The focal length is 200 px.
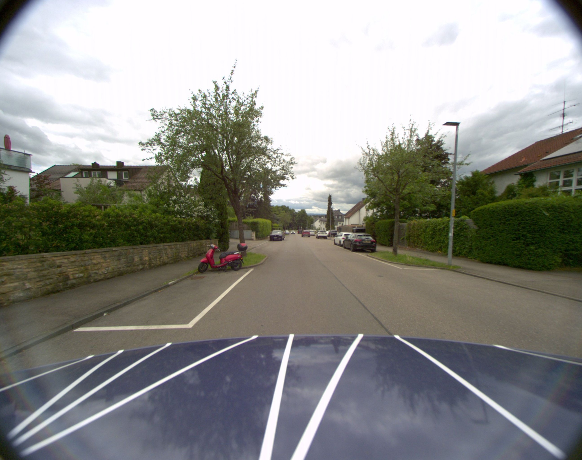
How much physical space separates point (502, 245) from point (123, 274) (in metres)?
14.4

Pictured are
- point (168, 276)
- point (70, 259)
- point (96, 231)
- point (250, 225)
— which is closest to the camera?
point (70, 259)

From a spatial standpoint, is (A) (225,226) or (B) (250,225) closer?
(A) (225,226)

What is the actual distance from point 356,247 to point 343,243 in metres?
3.71

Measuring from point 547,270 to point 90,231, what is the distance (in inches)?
594

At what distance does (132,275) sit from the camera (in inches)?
281

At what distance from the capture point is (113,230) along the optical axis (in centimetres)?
670

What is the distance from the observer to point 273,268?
9598mm

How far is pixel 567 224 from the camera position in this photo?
7004 mm

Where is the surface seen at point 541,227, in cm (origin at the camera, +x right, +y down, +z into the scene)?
(875, -16, 717)

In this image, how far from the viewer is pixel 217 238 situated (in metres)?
15.4

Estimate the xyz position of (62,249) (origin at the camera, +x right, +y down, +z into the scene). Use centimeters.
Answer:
(-582, 44, 517)

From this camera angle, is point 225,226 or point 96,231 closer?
point 96,231

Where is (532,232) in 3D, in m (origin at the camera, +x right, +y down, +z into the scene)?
(8.71, 0.00, 7.39)

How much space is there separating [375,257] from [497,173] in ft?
52.2

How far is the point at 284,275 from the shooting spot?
8020 mm

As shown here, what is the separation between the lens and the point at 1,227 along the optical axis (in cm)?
402

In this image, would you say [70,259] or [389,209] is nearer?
[70,259]

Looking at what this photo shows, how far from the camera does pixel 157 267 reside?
332 inches

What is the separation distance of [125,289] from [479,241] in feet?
46.1

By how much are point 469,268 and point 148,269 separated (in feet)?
44.8

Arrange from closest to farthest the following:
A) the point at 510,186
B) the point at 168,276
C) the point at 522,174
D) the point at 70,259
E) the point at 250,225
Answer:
the point at 70,259 → the point at 168,276 → the point at 522,174 → the point at 510,186 → the point at 250,225

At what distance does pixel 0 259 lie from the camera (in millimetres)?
4114
